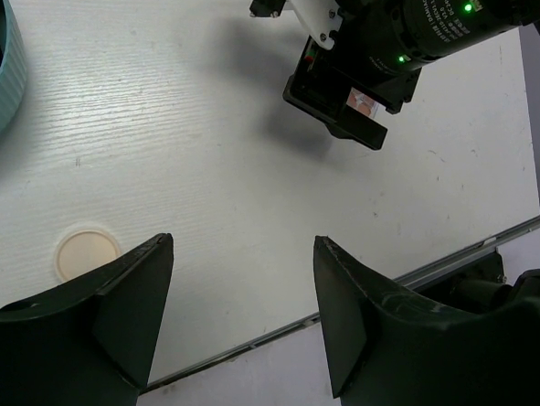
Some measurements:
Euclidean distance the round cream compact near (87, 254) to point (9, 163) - 0.09 metres.
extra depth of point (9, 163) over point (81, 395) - 0.19 metres.
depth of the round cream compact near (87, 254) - 0.28 metres.
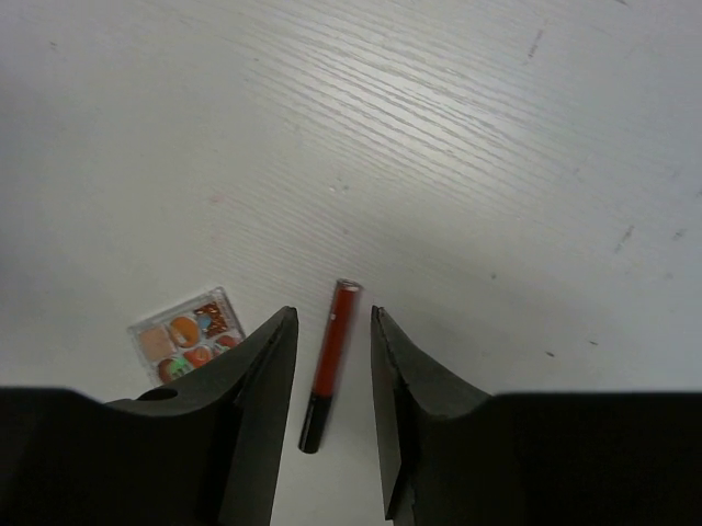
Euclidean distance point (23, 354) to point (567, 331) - 0.34 metres.
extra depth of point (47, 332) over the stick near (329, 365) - 0.04 metres.
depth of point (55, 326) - 0.28 metres.
